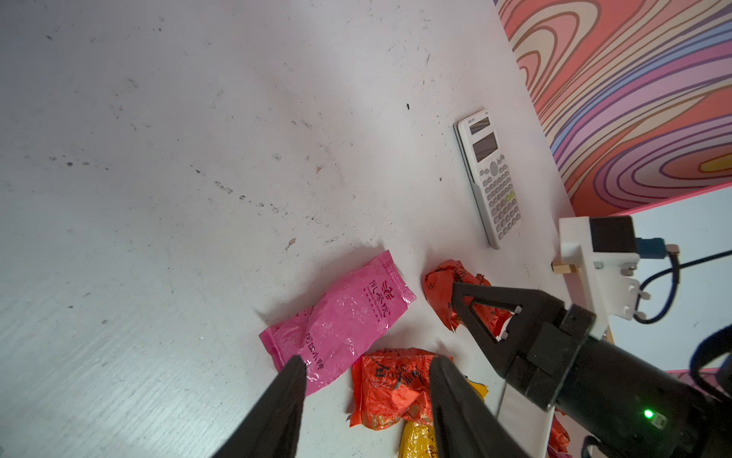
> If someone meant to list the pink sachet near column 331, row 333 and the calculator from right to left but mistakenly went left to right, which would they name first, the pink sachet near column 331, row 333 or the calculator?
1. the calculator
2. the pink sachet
2. the pink sachet
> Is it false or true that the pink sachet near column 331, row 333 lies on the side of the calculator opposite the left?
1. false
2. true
1. false
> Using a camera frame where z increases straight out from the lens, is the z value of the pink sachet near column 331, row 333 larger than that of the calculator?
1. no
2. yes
1. no
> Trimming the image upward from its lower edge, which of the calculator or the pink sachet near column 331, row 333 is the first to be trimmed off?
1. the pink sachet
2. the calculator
1. the pink sachet
